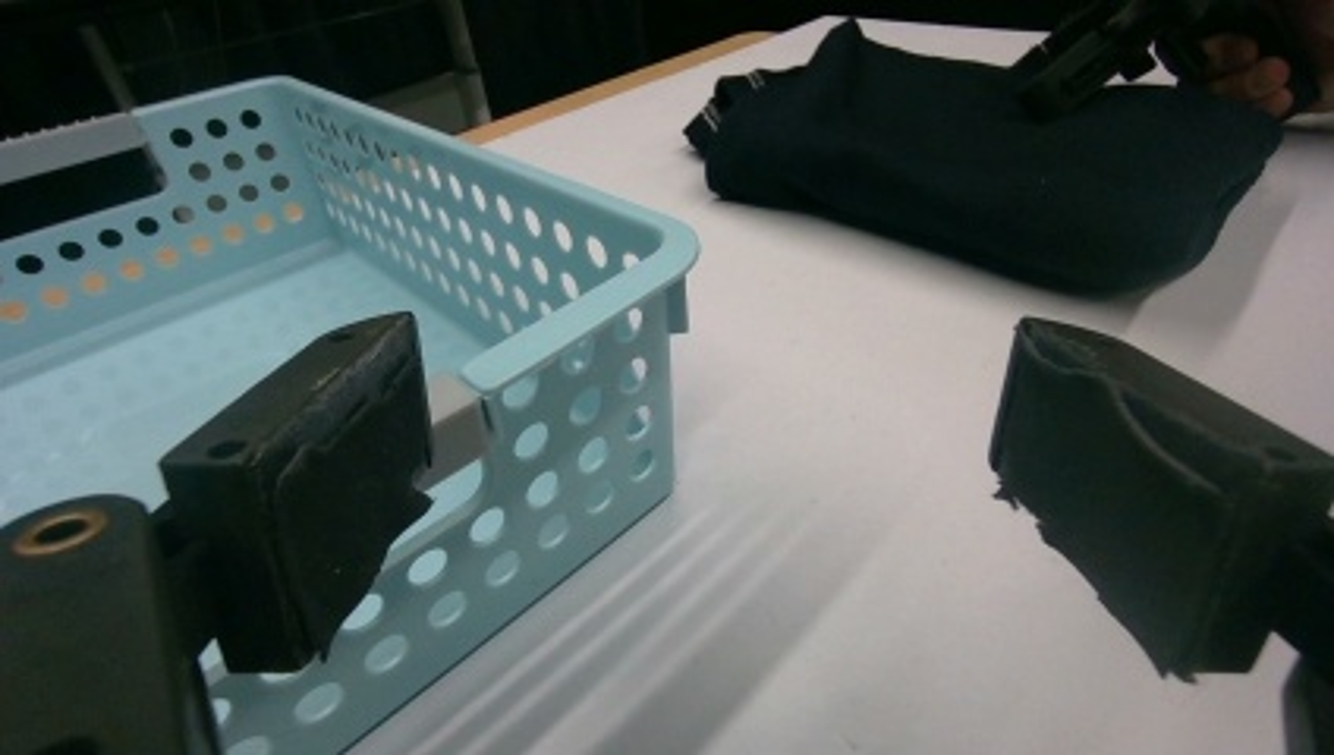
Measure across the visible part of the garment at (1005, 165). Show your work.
True size ≈ 24.8 cm
Opposite edges: (707, 107), (1232, 210)
Apparent size = √((1232 − 707)² + (210 − 107)²) = 535 px
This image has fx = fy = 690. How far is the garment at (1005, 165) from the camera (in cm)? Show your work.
Depth = focal length × true size / apparent size = 690 × 24.8 / 535 = 32.0 cm
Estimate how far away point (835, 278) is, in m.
0.296
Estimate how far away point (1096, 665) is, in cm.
15.6
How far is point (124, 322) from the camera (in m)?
0.311
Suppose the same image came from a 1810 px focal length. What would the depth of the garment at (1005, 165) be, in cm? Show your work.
Depth = focal length × true size / apparent size = 1810 × 24.8 / 535 = 83.9 cm
